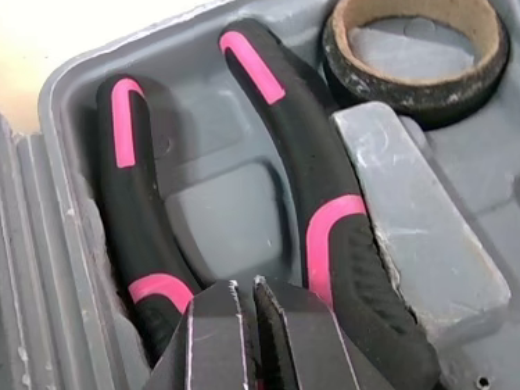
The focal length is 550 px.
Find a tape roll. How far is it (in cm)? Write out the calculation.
Location: (416, 95)
Endpoints: (333, 10), (501, 75)
Size in the image = sqrt((501 - 333)**2 + (75 - 10)**2) = 180 px
Real size ~ 4.0 cm
Depth = focal length * real size / size in the image = 550 * 4.0 / 180 = 12.2 cm
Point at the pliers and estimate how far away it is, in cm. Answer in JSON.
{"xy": [290, 145], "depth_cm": 11.6}
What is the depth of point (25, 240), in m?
0.11
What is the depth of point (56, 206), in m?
0.11
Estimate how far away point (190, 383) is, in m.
0.06
